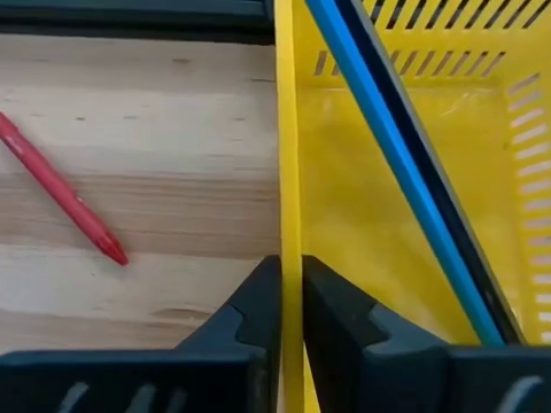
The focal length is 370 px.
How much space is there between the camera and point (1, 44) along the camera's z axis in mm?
162

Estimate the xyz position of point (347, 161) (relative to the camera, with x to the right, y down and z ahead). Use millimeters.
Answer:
(30, -19, 157)

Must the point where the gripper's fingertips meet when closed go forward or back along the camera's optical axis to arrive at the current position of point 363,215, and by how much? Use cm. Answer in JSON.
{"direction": "forward", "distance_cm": 4.5}

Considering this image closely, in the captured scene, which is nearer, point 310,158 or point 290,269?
point 290,269

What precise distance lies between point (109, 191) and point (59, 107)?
4.5cm

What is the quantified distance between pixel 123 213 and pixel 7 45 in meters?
0.097

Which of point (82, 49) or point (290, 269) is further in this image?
point (82, 49)

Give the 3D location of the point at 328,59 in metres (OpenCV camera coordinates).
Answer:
(0.021, -0.058, 0.147)

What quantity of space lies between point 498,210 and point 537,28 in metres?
0.069

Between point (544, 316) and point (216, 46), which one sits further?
point (216, 46)

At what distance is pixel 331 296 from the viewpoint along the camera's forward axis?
0.257ft

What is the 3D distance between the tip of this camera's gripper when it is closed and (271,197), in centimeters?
5.2

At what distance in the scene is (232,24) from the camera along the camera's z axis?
0.157m

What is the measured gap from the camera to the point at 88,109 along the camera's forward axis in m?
0.159

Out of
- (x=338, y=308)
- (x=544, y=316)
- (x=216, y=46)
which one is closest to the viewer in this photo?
(x=338, y=308)

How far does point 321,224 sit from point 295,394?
7.9cm

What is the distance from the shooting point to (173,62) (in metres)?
0.164

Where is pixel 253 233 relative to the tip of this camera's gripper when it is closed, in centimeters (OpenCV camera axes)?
(-1.5, -0.8, 4.4)

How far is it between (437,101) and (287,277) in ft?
0.385

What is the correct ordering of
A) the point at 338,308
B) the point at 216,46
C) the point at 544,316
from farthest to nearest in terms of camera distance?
the point at 216,46, the point at 544,316, the point at 338,308

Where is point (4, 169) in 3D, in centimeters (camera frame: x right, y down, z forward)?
(-11.7, -1.6, 15.3)

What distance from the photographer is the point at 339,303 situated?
7.5 cm

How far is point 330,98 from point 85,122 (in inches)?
4.20

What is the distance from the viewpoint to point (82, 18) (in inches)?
6.18

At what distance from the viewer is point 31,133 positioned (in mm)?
156

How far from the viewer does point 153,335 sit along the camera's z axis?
0.145 meters

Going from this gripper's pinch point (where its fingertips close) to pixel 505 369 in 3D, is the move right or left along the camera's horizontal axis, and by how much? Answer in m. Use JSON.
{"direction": "right", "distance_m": 0.016}
